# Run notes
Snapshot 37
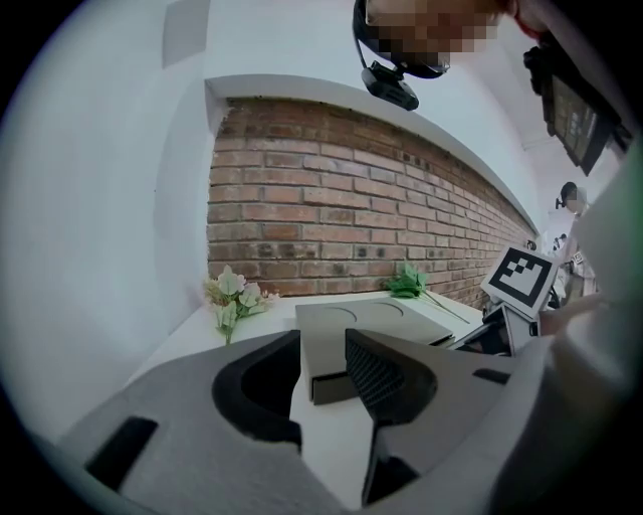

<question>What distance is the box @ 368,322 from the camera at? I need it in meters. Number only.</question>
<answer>0.248</answer>
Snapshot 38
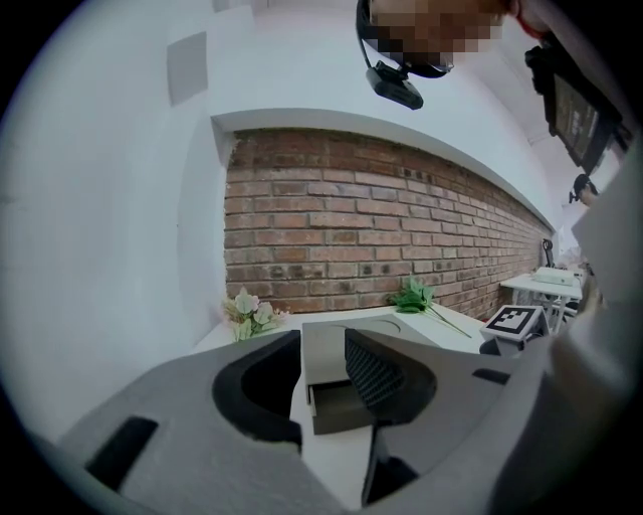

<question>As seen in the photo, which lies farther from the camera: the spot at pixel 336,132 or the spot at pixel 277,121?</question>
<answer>spot at pixel 336,132</answer>
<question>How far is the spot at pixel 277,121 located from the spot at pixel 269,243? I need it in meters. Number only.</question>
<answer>0.435</answer>
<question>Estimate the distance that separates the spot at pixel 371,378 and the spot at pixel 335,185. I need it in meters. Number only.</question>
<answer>0.570</answer>
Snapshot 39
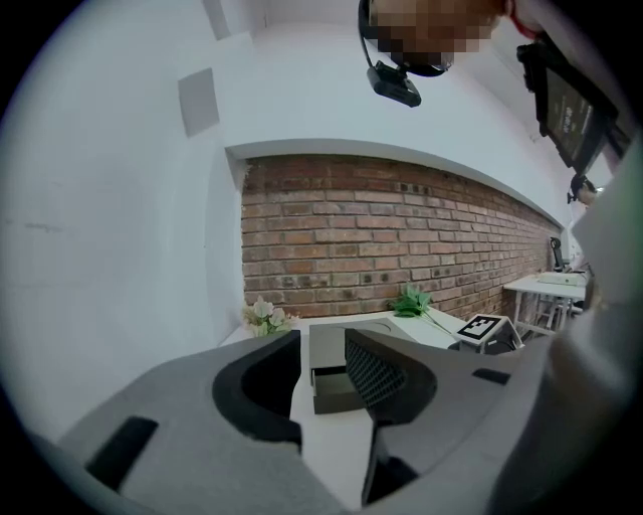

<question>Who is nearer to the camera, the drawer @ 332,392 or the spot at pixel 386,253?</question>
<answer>drawer @ 332,392</answer>
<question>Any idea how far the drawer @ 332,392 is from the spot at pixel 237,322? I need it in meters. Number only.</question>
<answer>0.449</answer>
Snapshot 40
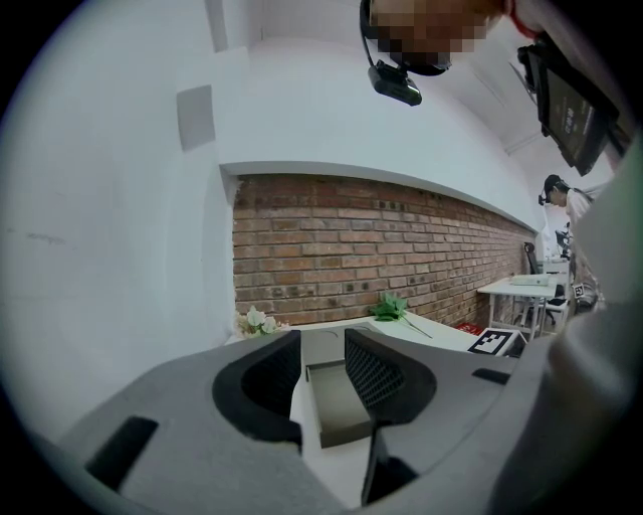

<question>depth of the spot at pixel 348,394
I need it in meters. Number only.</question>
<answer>0.241</answer>
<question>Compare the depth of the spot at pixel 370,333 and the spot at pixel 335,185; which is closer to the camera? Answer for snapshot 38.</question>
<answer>spot at pixel 370,333</answer>
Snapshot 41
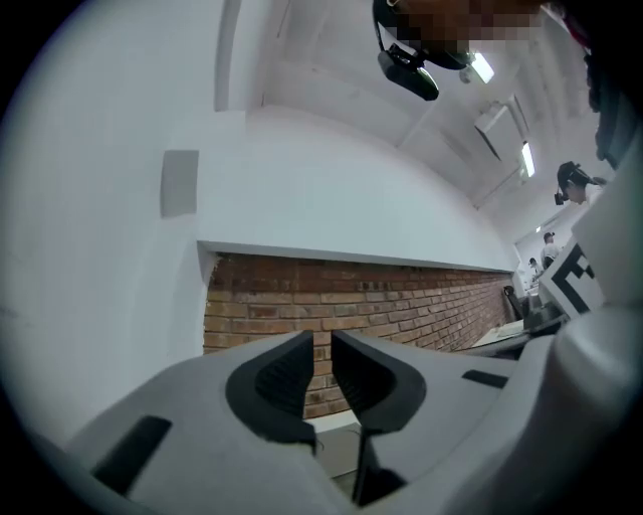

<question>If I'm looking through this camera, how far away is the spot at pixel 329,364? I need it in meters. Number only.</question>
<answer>0.553</answer>
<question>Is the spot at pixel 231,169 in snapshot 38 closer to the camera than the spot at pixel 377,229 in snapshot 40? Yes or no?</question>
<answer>Yes.</answer>
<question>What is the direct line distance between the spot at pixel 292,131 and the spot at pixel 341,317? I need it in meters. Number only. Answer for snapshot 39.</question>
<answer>0.736</answer>
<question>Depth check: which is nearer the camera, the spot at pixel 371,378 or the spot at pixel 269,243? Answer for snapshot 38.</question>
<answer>spot at pixel 371,378</answer>
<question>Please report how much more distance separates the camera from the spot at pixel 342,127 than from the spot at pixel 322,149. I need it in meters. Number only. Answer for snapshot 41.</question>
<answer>0.410</answer>
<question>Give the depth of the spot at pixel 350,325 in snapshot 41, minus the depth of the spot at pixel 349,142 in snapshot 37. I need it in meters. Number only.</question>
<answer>0.180</answer>
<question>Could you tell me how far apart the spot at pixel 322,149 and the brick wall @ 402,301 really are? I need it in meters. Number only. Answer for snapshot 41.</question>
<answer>1.138</answer>
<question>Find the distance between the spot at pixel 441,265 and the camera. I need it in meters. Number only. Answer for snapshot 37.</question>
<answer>0.643</answer>
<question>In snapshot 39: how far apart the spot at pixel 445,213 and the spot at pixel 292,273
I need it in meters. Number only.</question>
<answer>0.830</answer>
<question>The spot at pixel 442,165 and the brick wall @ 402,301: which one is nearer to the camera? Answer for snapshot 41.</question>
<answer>brick wall @ 402,301</answer>
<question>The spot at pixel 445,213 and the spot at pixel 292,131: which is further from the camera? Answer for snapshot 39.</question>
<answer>spot at pixel 445,213</answer>
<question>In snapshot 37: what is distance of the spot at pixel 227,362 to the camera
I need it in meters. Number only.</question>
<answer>0.052</answer>
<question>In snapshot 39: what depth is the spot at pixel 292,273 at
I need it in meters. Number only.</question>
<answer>0.593</answer>
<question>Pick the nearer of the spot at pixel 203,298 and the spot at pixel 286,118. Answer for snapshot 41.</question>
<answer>spot at pixel 203,298</answer>
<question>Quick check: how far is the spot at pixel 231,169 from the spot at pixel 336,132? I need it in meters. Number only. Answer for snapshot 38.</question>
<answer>0.445</answer>
